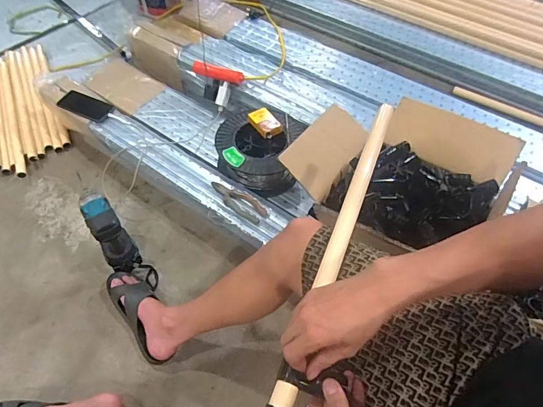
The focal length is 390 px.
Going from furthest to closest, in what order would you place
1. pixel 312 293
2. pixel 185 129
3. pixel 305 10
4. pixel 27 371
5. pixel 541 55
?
pixel 305 10
pixel 541 55
pixel 185 129
pixel 27 371
pixel 312 293

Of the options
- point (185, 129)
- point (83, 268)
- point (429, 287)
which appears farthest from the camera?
point (185, 129)

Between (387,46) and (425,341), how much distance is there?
133.4 centimetres

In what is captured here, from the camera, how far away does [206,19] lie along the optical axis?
58.64 inches

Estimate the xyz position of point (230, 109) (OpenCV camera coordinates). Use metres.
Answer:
(-0.137, -0.309, 1.281)

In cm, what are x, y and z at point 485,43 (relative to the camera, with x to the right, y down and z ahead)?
(77.1, -57.6, 144.7)

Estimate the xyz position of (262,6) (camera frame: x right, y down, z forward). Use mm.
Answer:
(-39, -809, 1615)

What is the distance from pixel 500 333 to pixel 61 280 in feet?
3.19

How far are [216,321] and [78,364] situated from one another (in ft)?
1.27

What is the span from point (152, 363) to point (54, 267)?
39.1 centimetres

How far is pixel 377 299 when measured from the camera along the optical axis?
400 mm

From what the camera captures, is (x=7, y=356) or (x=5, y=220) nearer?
(x=7, y=356)

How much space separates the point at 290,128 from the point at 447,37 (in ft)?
2.73

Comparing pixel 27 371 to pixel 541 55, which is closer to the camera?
pixel 27 371

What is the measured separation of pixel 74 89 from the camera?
1154mm

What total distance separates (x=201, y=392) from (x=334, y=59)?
1.14 meters

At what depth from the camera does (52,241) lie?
3.396ft

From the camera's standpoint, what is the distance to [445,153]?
93.1 centimetres

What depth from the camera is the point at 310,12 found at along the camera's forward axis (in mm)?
1590

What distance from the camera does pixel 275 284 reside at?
651 mm

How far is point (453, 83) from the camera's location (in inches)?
56.82

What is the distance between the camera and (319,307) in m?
0.41

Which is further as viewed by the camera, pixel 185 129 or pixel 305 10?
pixel 305 10
